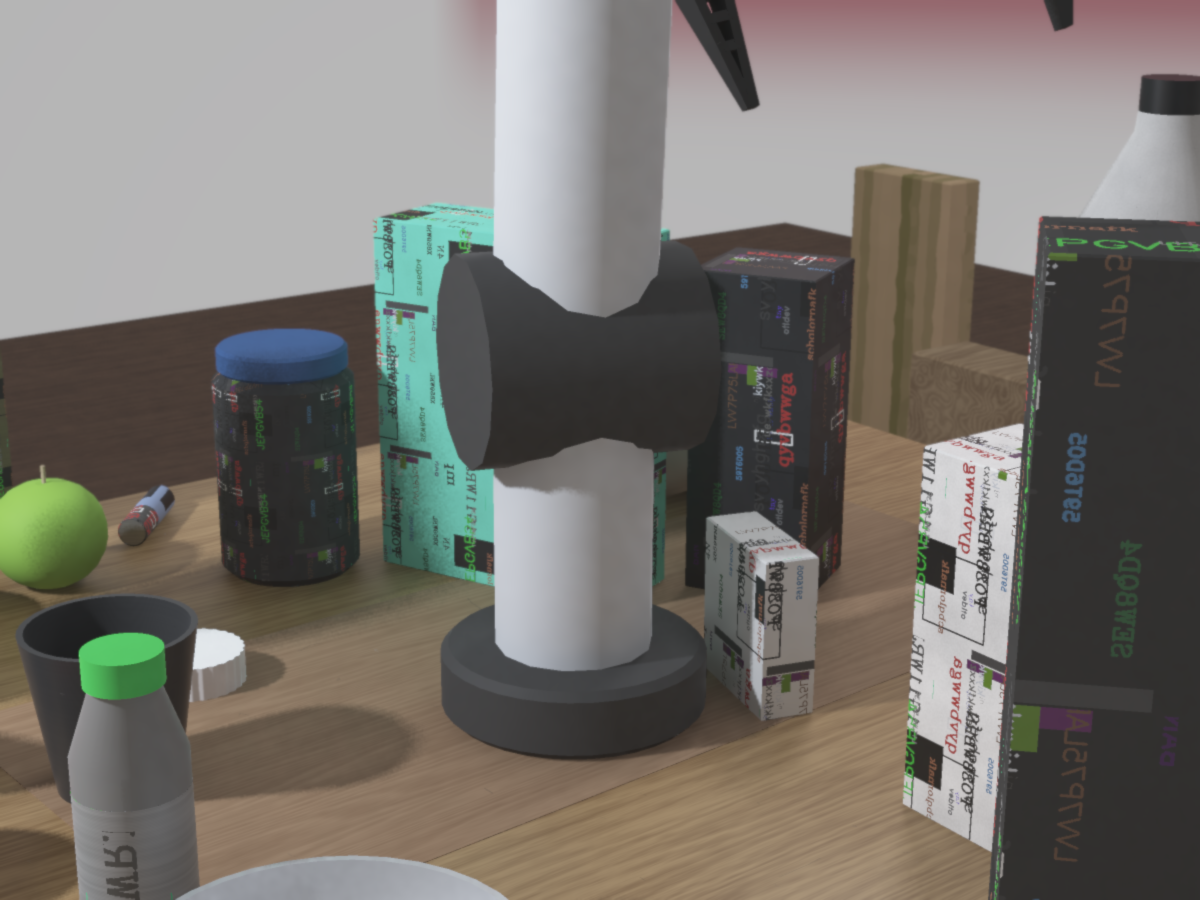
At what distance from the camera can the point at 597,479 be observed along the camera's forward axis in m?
0.88

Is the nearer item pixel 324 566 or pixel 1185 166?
pixel 1185 166

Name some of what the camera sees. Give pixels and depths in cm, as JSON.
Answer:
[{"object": "bottle", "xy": [131, 777], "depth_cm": 67.9}, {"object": "battery", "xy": [146, 516], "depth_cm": 117.8}]

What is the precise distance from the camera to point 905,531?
1.21 metres

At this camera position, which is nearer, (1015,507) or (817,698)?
(1015,507)

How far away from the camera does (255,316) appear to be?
577.4cm

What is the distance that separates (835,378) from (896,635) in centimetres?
15.1

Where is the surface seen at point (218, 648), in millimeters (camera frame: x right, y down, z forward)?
(-197, 102, 977)

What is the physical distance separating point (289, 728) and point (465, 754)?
92 millimetres

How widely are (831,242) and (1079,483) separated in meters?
6.48

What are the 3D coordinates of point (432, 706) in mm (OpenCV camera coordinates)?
(-84, 129, 953)

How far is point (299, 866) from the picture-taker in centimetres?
69.8

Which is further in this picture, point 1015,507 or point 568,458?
point 568,458

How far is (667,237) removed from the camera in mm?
1058

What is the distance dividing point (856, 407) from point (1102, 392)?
403.5cm

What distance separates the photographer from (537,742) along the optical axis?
2.930ft

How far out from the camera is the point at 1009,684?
23.44 inches

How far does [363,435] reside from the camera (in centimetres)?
459.3
